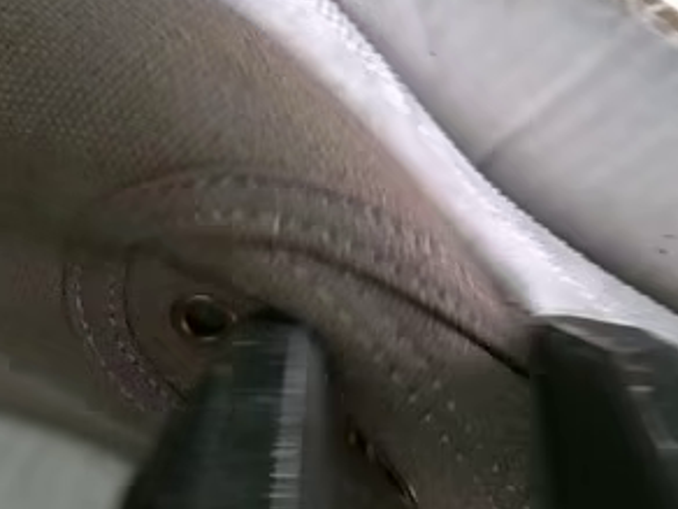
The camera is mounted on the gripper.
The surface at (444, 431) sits 0.097 metres from the camera.
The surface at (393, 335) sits 0.093 metres from the camera.
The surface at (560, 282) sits 0.095 metres from the camera.
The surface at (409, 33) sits 0.089 metres from the camera.
